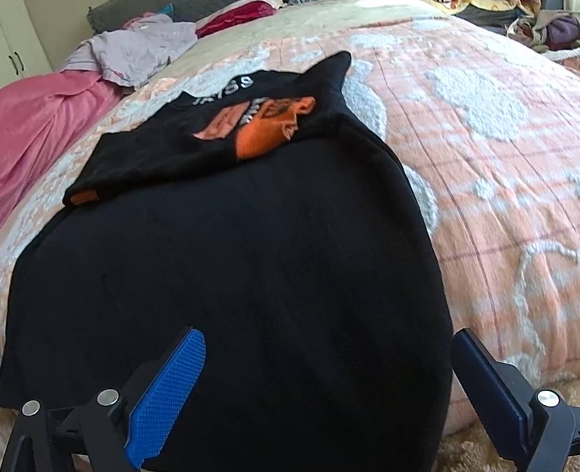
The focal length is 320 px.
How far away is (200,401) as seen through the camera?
0.154m

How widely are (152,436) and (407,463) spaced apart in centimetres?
11.4

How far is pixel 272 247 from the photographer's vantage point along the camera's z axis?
190mm

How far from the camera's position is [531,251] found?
0.138 metres

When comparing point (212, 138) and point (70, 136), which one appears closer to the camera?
point (212, 138)

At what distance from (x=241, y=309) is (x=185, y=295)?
0.138 feet

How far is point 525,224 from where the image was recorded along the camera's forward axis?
0.148m

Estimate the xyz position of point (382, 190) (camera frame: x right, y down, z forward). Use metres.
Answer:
(0.056, -0.028, 0.186)

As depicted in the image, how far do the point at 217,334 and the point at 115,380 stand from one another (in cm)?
8.9

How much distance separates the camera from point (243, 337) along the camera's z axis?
164 mm

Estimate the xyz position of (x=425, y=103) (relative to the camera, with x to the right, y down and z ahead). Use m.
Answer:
(0.125, -0.128, 0.261)

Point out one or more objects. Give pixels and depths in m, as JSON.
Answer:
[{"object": "black garment", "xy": [239, 298], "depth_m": 0.178}, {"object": "bed", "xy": [561, 175], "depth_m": 0.163}]

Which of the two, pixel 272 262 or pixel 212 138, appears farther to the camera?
pixel 212 138

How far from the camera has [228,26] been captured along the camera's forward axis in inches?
53.57

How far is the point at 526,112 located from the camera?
0.724ft

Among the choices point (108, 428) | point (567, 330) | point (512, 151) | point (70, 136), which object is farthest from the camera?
point (70, 136)

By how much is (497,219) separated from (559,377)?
103mm

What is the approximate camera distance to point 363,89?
317 millimetres
